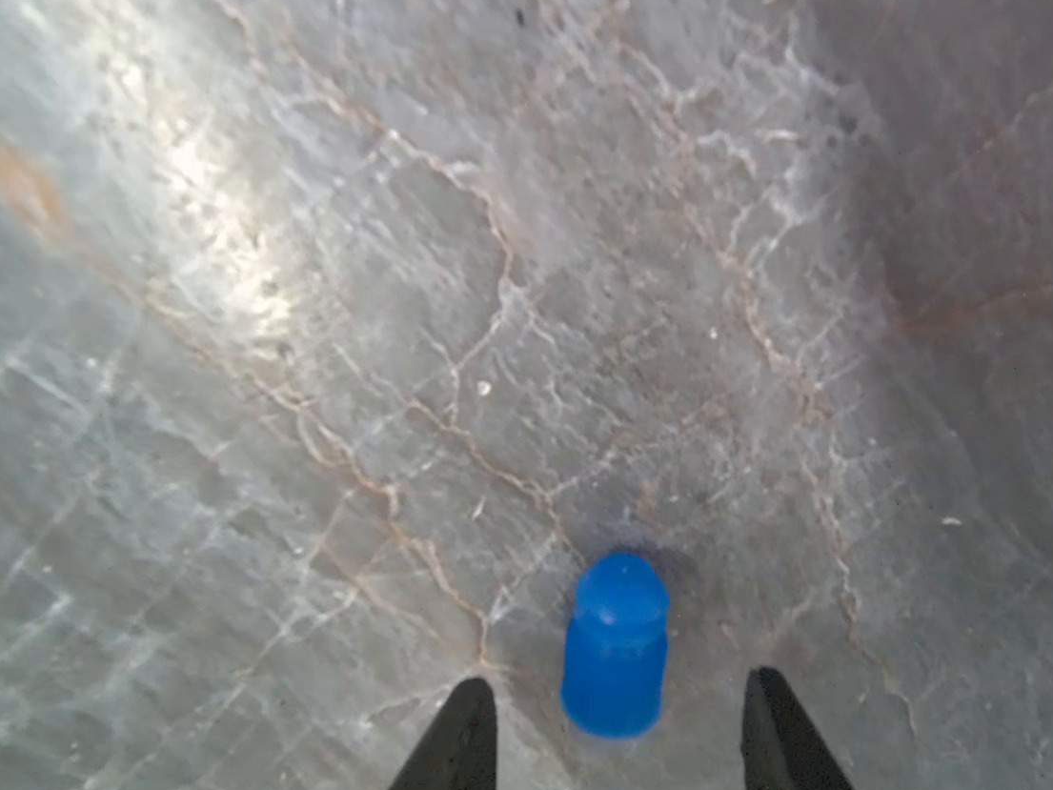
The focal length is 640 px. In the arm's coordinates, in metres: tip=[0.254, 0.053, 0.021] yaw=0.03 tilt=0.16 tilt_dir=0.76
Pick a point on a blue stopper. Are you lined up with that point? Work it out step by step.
Blue stopper: at (608, 678)
Where the gripper would land: (614, 731)
Offset right in the image ≈ -0.001 m
Offset up in the image ≈ 0.009 m
Image right, in the arm's axes = (cos(yaw), sin(yaw)) = (cos(0.03), sin(0.03)) = (1.000, 0.030)
Image up, in the arm's axes = (-sin(yaw), cos(yaw)) = (-0.030, 1.000)
Move = offset right * image right + offset up * image up = -0.001 * (1.000, 0.030) + 0.009 * (-0.030, 1.000) = (-0.001, 0.009) m
Goal = tip + move = (0.254, 0.053) + (-0.001, 0.009) = (0.253, 0.062) m
Length of the move = sqrt((-0.001)^2 + 0.009^2) = 0.009 m
Lined up (within 0.02 m)? 0.009 < 0.02, so yes
